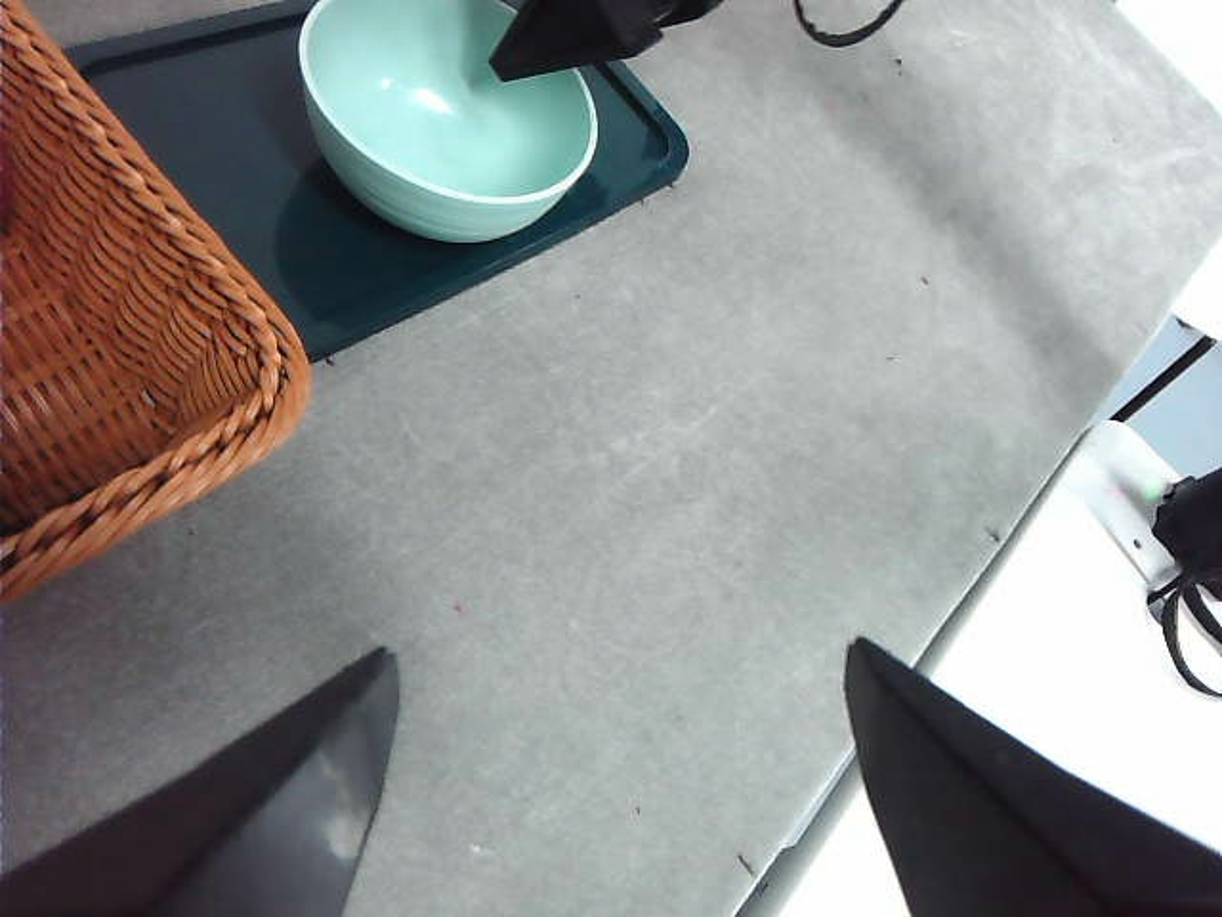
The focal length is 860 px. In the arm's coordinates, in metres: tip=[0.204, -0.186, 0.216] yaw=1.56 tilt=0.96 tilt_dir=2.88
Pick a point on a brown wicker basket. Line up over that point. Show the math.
Brown wicker basket: at (155, 373)
Spot straight below the gripper: (427, 856)
Offset right in the picture: about -0.113 m
Offset up in the picture: about 0.142 m
Picture right, in the arm's axes = (cos(yaw), sin(yaw)) = (cos(1.56), sin(1.56)) = (0.011, 1.000)
Picture up, in the arm's axes = (-sin(yaw), cos(yaw)) = (-1.000, 0.011)
Move = offset right * picture right + offset up * picture up = -0.113 * (0.011, 1.000) + 0.142 * (-1.000, 0.011) = (-0.143, -0.111) m
Goal = tip + move = (0.204, -0.186) + (-0.143, -0.111) = (0.061, -0.297) m
Length of the move = sqrt((-0.143)^2 + (-0.111)^2) = 0.181 m
Lined up to begin with (within 0.02 m)? 0.181 >= 0.02, so no
